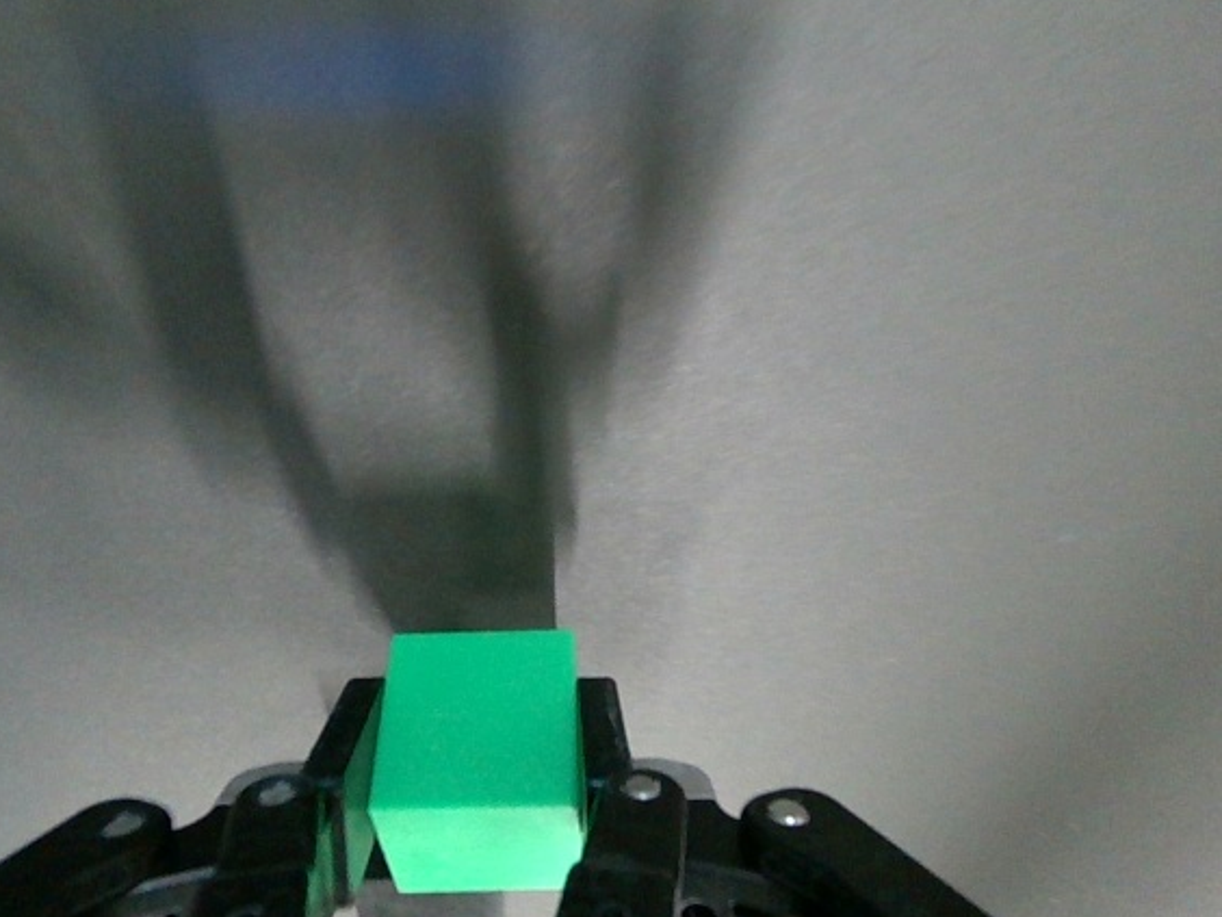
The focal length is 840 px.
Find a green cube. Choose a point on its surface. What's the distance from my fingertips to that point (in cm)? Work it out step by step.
Where the fingertips would meet: pixel (482, 762), depth ≈ 16.4 cm
Green cube: pixel (479, 759), depth ≈ 13.6 cm
Forward = object depth - fingertip depth = 13.6 - 16.4 = -2.8 cm
Right of the fingertips ≈ 0.1 cm
Down from the fingertips ≈ -1.1 cm
Total distance = sqrt(forward^2 + right^2 + down^2) = sqrt((-2.8)^2 + 0.1^2 + (-1.1)^2) = 3.0 cm
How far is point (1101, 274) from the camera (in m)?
0.133
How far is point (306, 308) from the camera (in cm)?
13.2
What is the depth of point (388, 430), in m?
0.148
